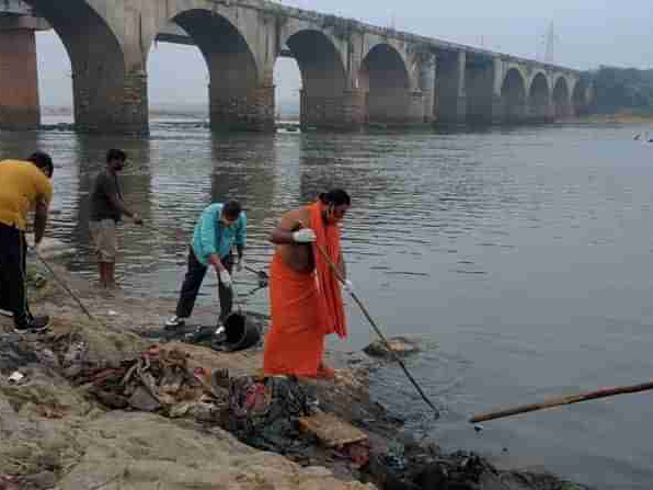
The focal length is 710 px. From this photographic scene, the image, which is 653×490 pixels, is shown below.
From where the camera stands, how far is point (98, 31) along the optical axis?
116 ft

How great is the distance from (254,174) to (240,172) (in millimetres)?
720

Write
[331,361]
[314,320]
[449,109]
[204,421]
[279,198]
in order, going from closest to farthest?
[204,421]
[314,320]
[331,361]
[279,198]
[449,109]

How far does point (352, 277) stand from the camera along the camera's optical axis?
9680 millimetres

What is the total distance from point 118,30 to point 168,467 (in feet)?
114

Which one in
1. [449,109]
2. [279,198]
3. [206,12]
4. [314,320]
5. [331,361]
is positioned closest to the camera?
[314,320]

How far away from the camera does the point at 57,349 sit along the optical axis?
516cm

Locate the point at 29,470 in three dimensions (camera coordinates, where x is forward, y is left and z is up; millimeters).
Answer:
(3149, 1323, -1004)

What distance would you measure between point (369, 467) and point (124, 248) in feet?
24.3

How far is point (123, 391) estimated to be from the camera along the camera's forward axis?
4.56 meters

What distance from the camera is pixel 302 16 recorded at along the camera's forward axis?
46.8 m

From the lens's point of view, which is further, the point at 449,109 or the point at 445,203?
the point at 449,109

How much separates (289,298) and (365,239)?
718 cm

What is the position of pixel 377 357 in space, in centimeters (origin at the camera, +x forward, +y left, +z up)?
(676, -48, -107)

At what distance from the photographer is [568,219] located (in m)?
15.0

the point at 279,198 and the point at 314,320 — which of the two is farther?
the point at 279,198

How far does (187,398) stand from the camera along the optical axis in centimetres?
459

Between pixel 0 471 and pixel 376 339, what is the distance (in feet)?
15.2

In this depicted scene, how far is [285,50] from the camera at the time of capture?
5776 cm

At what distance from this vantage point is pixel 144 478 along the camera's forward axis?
10.4 feet

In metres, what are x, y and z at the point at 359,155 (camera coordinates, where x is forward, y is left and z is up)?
(31.75, -1.48, 4.00)

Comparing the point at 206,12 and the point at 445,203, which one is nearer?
the point at 445,203

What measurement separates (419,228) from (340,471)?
9774mm
